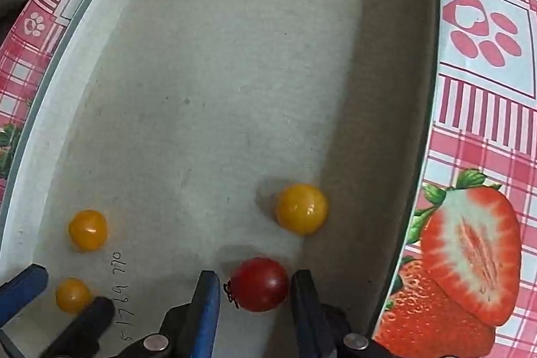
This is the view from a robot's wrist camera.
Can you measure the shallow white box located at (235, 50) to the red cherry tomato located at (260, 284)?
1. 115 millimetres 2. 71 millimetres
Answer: 1
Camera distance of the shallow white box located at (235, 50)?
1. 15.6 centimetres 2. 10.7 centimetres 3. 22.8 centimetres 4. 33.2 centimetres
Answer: 1
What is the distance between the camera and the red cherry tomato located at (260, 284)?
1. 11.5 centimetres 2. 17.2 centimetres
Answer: 1
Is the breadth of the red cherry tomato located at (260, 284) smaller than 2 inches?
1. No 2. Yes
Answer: 2
